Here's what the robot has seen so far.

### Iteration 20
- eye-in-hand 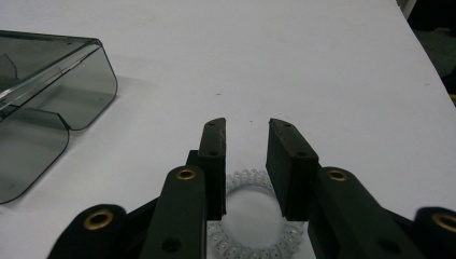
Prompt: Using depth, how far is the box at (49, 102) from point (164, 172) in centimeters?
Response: 8.8 centimeters


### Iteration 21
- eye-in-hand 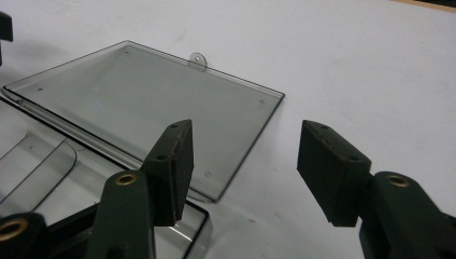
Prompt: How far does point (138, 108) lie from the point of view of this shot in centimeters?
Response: 20.8 centimeters

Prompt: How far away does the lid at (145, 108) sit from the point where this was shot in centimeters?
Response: 20.8 centimeters

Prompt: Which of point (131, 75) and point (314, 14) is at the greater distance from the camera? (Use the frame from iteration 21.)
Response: Point (314, 14)

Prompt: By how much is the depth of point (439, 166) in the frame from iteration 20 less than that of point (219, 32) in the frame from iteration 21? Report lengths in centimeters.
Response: 12.4 centimeters

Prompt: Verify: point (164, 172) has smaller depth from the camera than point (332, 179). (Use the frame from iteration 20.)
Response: No

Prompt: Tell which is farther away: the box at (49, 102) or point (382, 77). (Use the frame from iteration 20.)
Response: Point (382, 77)

